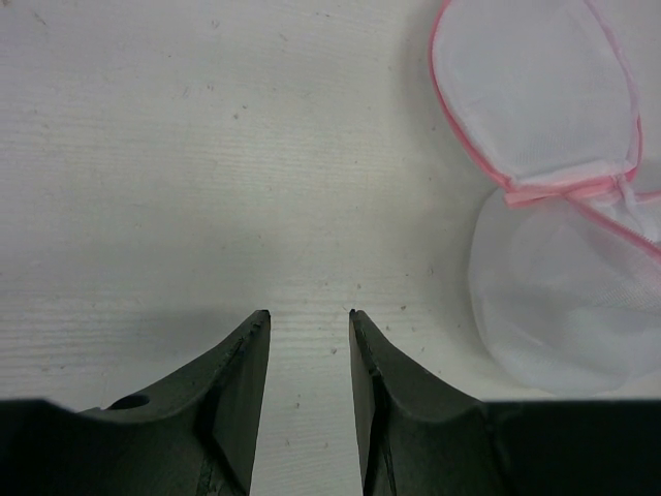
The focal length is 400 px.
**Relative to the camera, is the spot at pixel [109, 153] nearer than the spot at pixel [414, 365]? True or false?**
False

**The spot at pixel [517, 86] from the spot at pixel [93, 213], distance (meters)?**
0.261 m

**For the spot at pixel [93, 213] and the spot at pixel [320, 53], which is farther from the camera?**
The spot at pixel [320, 53]

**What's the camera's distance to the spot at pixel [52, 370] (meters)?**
0.179 m

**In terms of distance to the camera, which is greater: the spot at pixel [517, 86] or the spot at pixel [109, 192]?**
The spot at pixel [517, 86]

